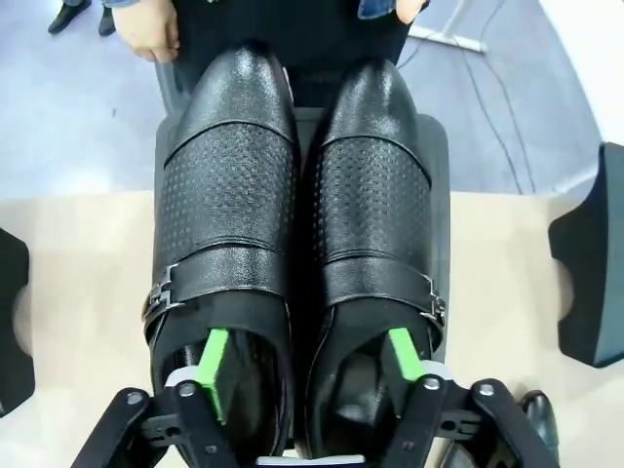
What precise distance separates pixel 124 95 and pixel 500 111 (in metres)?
1.773

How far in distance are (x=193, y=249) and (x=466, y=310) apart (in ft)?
0.988

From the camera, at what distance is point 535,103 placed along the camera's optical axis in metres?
1.544

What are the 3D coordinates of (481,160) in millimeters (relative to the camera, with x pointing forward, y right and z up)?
(1422, 755, 352)

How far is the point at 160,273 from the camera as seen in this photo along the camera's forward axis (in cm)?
15.8

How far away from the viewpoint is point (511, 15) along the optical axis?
1.701 m

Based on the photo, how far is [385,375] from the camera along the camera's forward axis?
12.5 centimetres

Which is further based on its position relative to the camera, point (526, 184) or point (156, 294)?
point (526, 184)

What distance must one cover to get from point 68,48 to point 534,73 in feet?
8.482

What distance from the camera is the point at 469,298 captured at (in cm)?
35.1

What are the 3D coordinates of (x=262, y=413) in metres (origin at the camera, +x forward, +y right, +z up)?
(0.136, -0.021, -0.074)

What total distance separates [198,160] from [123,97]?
1.502m

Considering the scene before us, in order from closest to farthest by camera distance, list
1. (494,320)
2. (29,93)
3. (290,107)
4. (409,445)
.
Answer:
(409,445) < (290,107) < (494,320) < (29,93)

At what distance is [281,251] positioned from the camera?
16.2 cm

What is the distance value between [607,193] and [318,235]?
0.333 meters

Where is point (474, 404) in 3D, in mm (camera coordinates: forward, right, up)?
(95, 51, -52)

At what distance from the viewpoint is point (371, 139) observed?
0.182 m

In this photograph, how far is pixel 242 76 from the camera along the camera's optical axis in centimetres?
19.1

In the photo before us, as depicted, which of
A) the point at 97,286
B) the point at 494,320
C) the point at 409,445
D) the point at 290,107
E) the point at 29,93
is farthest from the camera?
the point at 29,93

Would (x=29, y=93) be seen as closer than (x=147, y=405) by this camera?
No

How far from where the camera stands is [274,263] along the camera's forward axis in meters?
0.155

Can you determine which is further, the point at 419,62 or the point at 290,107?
the point at 419,62

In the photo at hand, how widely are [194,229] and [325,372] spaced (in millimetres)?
87
